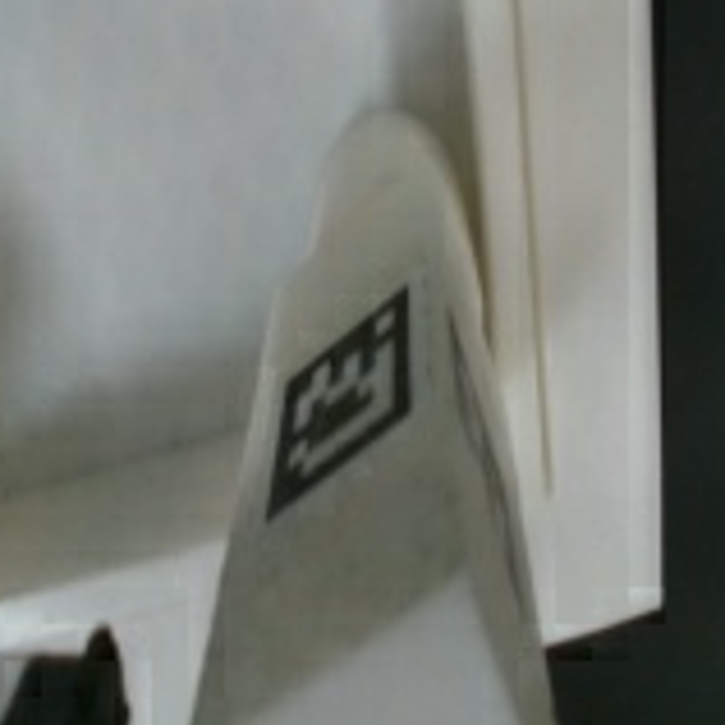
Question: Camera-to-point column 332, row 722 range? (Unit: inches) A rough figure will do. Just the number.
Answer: 3

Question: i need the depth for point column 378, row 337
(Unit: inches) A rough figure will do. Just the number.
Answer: 4

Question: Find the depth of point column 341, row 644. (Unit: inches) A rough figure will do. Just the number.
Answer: 3

